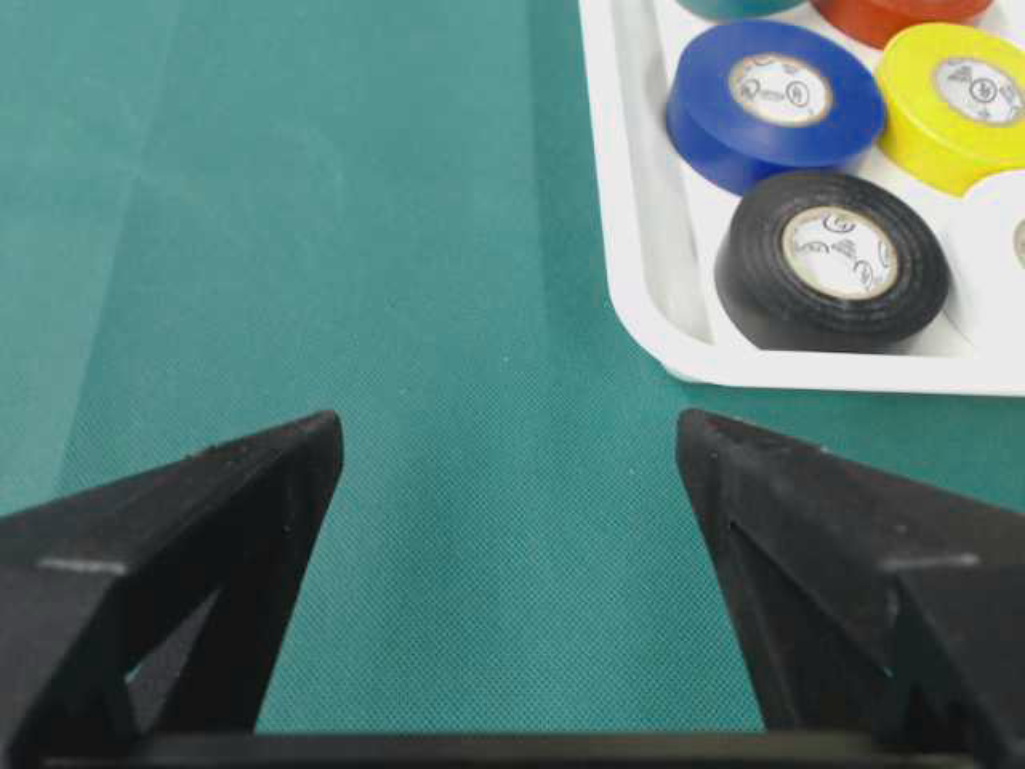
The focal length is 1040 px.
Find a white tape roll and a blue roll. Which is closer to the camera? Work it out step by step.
White tape roll: pixel (984, 239), depth ≈ 32.9 cm
Blue roll: pixel (771, 100), depth ≈ 37.5 cm
Depths: 32.9 < 37.5
Closer to the camera: white tape roll
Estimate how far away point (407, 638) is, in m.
0.267
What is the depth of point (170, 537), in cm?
9.7
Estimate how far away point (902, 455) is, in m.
0.315
